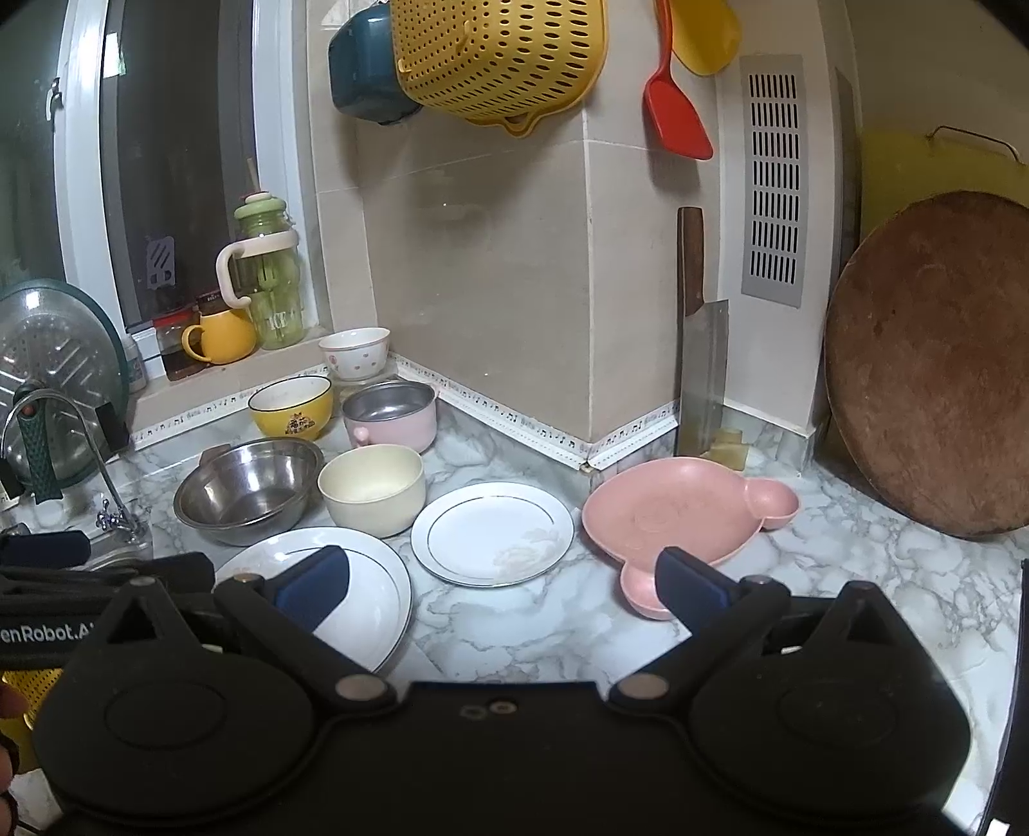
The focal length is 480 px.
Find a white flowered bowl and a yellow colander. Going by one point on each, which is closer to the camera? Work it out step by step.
White flowered bowl: pixel (355, 354), depth ≈ 66.1 cm
Yellow colander: pixel (502, 58), depth ≈ 27.0 cm
Depths: 27.0 < 66.1
Closer to the camera: yellow colander
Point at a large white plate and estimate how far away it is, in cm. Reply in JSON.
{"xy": [366, 591], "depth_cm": 39.0}
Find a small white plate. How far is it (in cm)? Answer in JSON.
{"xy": [491, 534], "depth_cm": 47.0}
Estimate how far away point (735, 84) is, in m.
0.395
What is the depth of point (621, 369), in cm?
46.4
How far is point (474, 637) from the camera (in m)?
0.360
